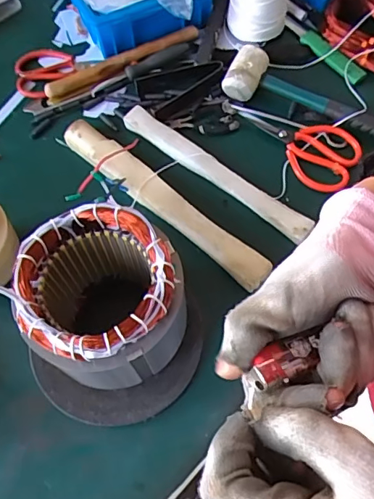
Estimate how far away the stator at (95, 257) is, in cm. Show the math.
Endpoints: (99, 203), (99, 389)
Actual span ≈ 19.2 cm
Span in pixels = 389 - 203 = 186 px
Focal length ≈ 480 px
Distance = focal length × actual span / span in pixels = 480 × 19.2 / 186 = 49.5 cm
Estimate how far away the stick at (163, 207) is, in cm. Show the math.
Endpoints: (70, 125), (264, 281)
Actual span ≈ 32.2 cm
Span in pixels = √((264 - 70)² + (281 - 125)²) = 249 px
Distance = focal length × actual span / span in pixels = 480 × 32.2 / 249 = 62.1 cm
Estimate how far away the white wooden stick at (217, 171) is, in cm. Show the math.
Endpoints: (126, 113), (307, 234)
Actual span ≈ 29.4 cm
Span in pixels = √((307 - 126)² + (234 - 113)²) = 218 px
Distance = focal length × actual span / span in pixels = 480 × 29.4 / 218 = 64.7 cm
